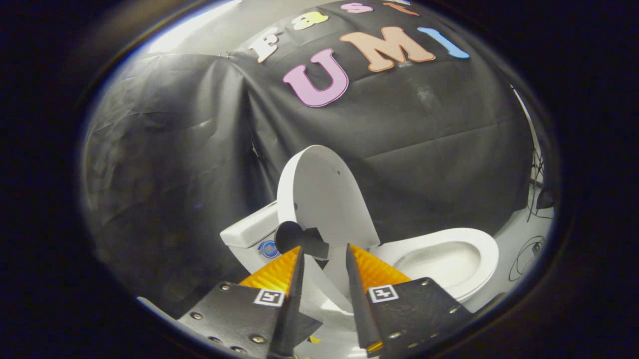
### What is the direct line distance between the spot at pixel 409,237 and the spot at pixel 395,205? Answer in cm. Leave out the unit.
23.3

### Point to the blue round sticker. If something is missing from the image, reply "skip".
268,248

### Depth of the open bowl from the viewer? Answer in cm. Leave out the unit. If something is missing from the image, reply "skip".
35.6

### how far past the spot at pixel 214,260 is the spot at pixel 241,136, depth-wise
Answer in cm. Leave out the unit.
16.1

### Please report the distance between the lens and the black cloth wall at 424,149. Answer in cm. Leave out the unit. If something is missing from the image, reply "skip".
56.1

